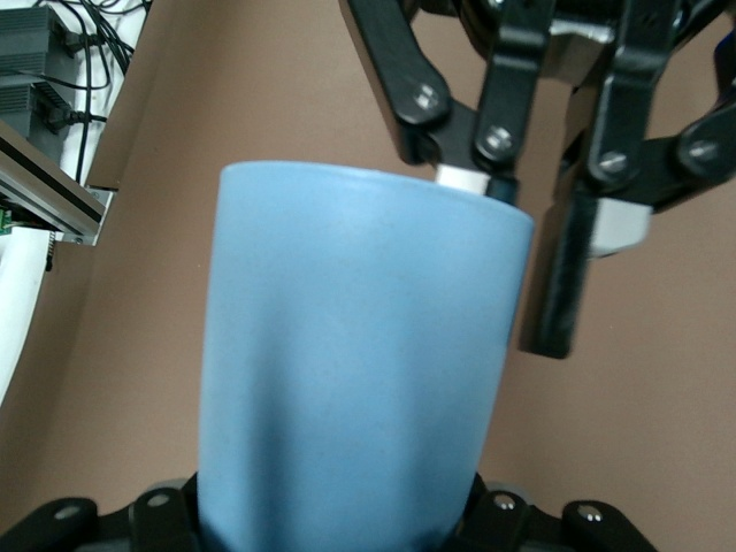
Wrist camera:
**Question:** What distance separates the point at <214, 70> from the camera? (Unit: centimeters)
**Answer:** I'd estimate 58.8 centimeters.

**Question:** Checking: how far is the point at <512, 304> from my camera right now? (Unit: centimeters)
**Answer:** That's 9.6 centimeters.

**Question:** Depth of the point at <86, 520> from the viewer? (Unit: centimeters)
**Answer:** Its depth is about 10.1 centimeters.

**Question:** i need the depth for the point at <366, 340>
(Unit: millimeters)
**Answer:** Looks like 80 millimeters.

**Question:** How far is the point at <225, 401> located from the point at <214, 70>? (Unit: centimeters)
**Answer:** 61.2 centimeters or so.

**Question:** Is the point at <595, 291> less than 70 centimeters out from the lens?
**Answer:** Yes.

